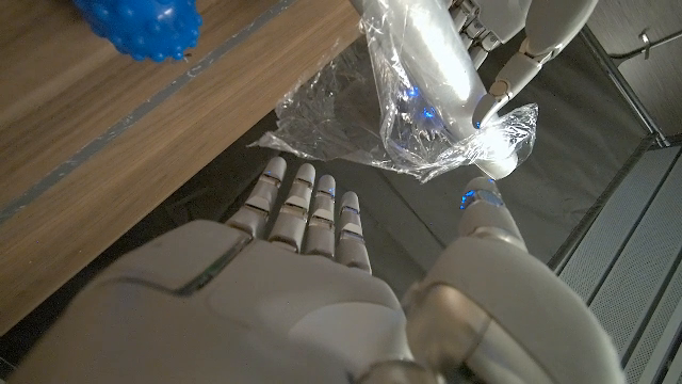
The distance from the camera to the ball near column 139, row 25 comes out to 135 mm.
Comparing how far the spot at pixel column 612, row 214 and the roll near column 425, row 53 are from the camera, the nearer is the roll near column 425, row 53.
Checking the spot at pixel column 132, row 161 against the spot at pixel column 197, row 155, the one with less depth is the spot at pixel column 132, row 161.
The distance from the camera to the spot at pixel column 424, row 78 is 171 mm.
Depth-wise, of the spot at pixel column 376, row 170 and the spot at pixel column 231, row 45, the nearer is the spot at pixel column 231, row 45.
As far as I can tell, the spot at pixel column 620, row 298 is 1128 mm from the camera.
